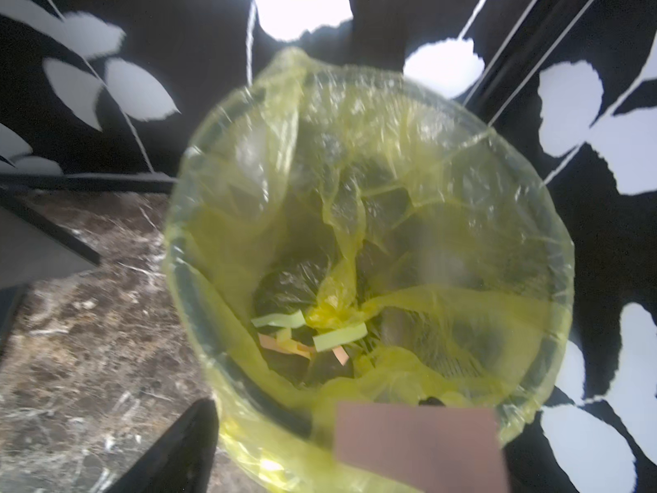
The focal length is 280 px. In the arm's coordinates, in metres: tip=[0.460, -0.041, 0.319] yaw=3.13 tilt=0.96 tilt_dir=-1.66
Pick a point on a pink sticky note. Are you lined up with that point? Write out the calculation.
Pink sticky note: pixel (418, 444)
Spot straight below the gripper: (286, 409)
Error right in the picture ≈ 0.026 m
Error up in the picture ≈ -0.008 m
Picture right, in the arm's axes = (cos(yaw), sin(yaw)) = (cos(3.13), sin(3.13)) = (-1.000, 0.012)
Picture up, in the arm's axes = (-sin(yaw), cos(yaw)) = (-0.012, -1.000)
Move = error right × picture right + error up × picture up = 0.026 × (-1.000, 0.012) + (-0.008) × (-0.012, -1.000) = (-0.026, 0.008) m
Target = tip + move = (0.460, -0.041) + (-0.026, 0.008) = (0.434, -0.033) m
Length of the move = √((-0.026)² + 0.008²) = 0.027 m
Lined up (within 0.02 m)? 0.027 ≥ 0.02, so no
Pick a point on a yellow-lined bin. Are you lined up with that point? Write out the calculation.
Yellow-lined bin: pixel (520, 204)
Spot straight below the gripper: (286, 409)
Error right in the picture ≈ 0.144 m
Error up in the picture ≈ 0.116 m
Picture right, in the arm's axes = (cos(yaw), sin(yaw)) = (cos(3.13), sin(3.13)) = (-1.000, 0.012)
Picture up, in the arm's axes = (-sin(yaw), cos(yaw)) = (-0.012, -1.000)
Move = error right × picture right + error up × picture up = 0.144 × (-1.000, 0.012) + 0.116 × (-0.012, -1.000) = (-0.145, -0.114) m
Target = tip + move = (0.460, -0.041) + (-0.145, -0.114) = (0.315, -0.155) m
Length of the move = √((-0.145)² + (-0.114)²) = 0.184 m
Lined up (within 0.02 m)? 0.184 ≥ 0.02, so no
